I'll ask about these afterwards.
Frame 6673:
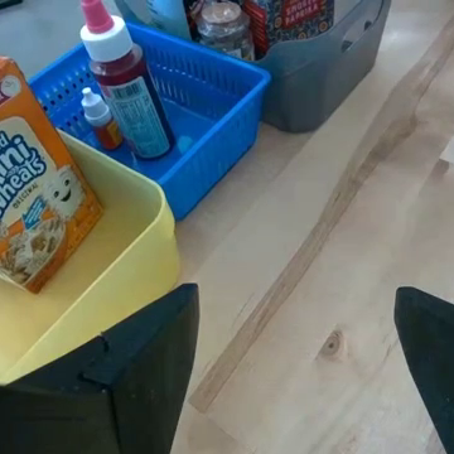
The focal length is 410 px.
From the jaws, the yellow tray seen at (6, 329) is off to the left as seen in the photo.
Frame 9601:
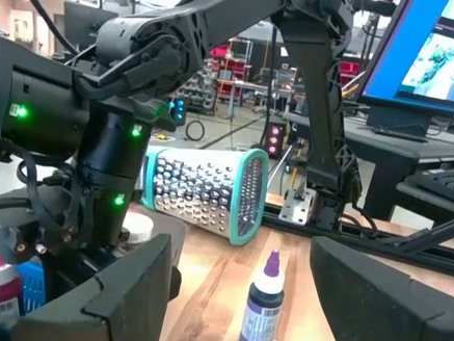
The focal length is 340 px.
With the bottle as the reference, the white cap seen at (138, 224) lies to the left in the picture.
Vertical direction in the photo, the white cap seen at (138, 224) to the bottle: down.
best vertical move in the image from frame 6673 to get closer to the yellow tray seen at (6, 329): down
